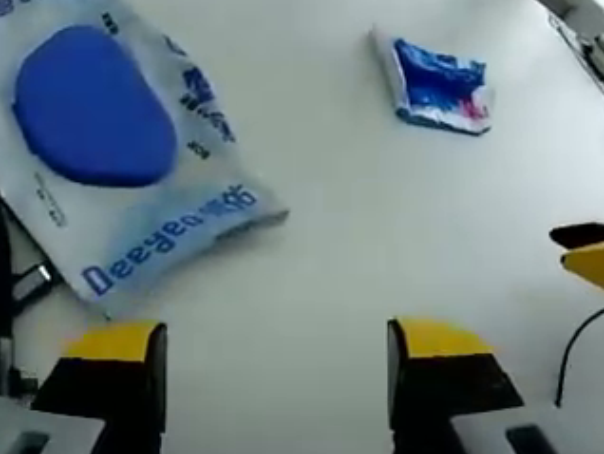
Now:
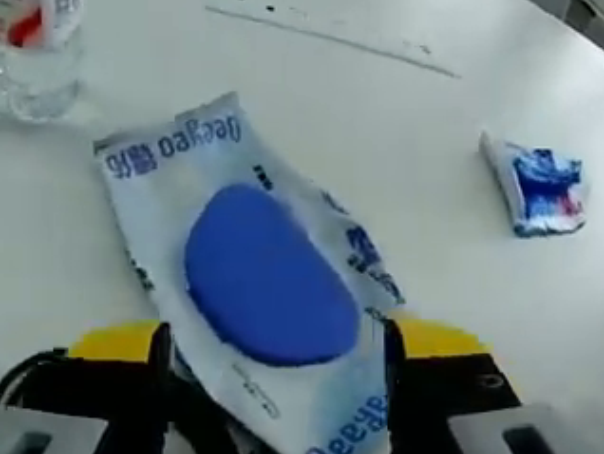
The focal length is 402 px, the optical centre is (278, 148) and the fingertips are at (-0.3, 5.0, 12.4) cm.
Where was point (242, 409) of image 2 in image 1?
[26, 210]
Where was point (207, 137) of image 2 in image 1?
out of view
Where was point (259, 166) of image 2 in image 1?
[107, 14]
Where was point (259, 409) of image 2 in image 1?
[44, 214]
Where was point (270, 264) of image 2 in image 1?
[93, 89]
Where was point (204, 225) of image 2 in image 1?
[40, 54]
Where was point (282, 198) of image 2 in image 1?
[124, 41]
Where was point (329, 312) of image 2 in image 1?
[146, 140]
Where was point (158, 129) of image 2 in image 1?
out of view
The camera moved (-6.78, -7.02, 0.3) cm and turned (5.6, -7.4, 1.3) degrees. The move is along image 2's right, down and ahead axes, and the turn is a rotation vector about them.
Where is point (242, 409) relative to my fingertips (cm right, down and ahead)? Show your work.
In image 1: (26, 210)
Lens distortion: too large to triangulate
Estimated depth ≈ 15.1 cm
Right of the camera ≈ -1.6 cm
Down from the camera ≈ 11.6 cm
From the fingertips = (right, down, depth) - fingertips = (-1.6, 11.6, 15.1) - (-0.3, 5.0, 12.4) = (-1.3, 6.6, 2.7) cm
Is that point where the fingertips would close? no
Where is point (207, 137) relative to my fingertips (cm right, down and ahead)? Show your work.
In image 1: out of view, so can't triangulate
Estimated depth ≈ 23.7 cm
Right of the camera = (x - centre x) * depth / focal length = (207 - 278) * 23.7 / 402 = -4.2 cm
Down from the camera = (y - centre y) * depth / focal length = (137 - 148) * 23.7 / 402 = -0.6 cm
From the fingertips = (right, down, depth) - fingertips = (-4.2, -0.6, 23.7) - (-0.3, 5.0, 12.4) = (-3.9, -5.6, 11.3) cm
Is that point where the fingertips would close? no
